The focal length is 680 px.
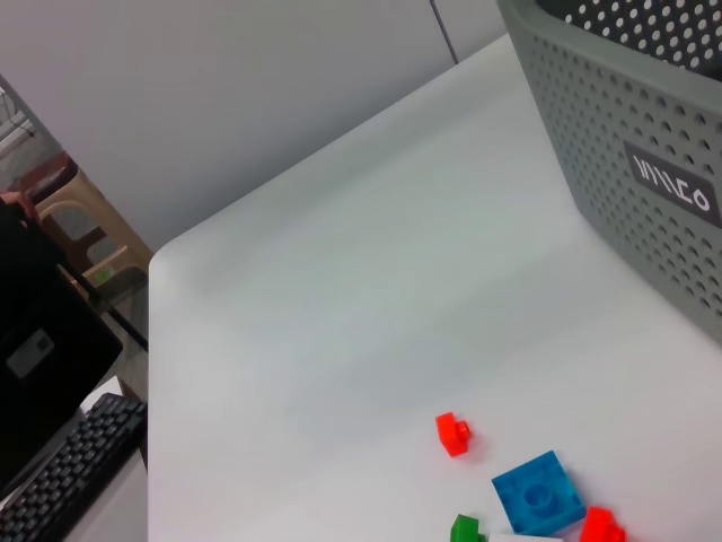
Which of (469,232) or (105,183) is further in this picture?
(105,183)

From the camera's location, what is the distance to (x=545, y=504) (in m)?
0.294

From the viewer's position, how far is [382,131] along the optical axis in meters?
0.665

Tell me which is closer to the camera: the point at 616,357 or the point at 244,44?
the point at 616,357

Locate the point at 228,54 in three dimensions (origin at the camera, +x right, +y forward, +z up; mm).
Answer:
(-137, 675, 216)

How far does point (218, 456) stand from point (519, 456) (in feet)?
0.651

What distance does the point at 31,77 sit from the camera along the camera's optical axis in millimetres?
652

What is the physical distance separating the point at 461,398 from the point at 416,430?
0.099 ft

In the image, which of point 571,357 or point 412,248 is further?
point 412,248

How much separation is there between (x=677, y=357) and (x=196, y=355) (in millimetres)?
346

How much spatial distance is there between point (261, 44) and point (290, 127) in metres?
0.089

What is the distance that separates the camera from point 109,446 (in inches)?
31.69

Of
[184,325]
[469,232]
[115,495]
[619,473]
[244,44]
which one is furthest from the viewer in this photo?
[115,495]

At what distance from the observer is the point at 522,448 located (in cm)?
33.1

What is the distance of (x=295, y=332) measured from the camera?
490 mm

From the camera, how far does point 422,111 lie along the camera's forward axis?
65.6 centimetres

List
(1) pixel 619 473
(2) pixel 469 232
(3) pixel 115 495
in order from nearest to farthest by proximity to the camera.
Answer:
(1) pixel 619 473, (2) pixel 469 232, (3) pixel 115 495

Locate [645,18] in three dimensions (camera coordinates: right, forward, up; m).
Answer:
(0.171, 0.426, 0.158)

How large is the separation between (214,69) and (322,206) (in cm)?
19.2

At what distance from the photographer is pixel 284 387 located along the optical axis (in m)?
0.451

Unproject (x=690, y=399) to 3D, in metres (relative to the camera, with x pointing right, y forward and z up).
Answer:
(0.144, 0.309, -0.056)

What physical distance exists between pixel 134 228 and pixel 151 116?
133mm

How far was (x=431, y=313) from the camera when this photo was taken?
0.435 metres
